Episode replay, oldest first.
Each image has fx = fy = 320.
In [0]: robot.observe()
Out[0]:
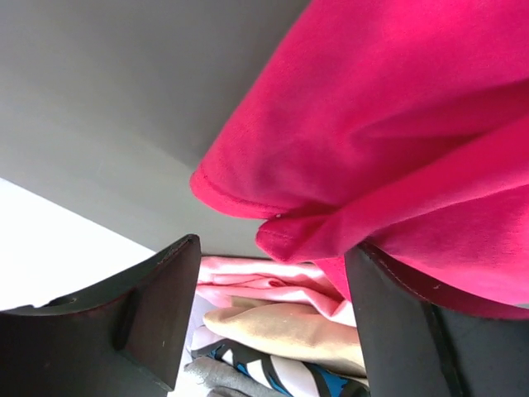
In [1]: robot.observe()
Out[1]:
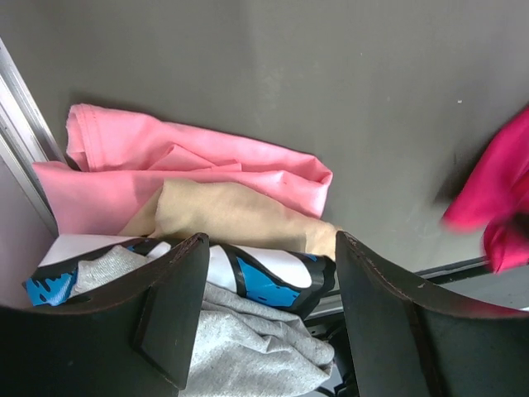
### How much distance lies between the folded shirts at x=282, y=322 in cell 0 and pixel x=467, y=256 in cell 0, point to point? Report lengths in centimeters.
Around 15.9 cm.

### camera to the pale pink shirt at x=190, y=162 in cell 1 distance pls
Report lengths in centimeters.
Around 23.9 cm.

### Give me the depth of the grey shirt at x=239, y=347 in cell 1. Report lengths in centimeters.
Around 24.4 cm.

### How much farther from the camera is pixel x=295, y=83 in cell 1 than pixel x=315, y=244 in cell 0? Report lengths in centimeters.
10.4 cm.

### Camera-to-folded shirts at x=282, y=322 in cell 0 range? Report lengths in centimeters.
Around 23.8 cm.

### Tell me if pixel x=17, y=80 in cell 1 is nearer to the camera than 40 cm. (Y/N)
Y.

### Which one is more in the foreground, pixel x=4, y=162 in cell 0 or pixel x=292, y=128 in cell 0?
Pixel x=292, y=128 in cell 0.

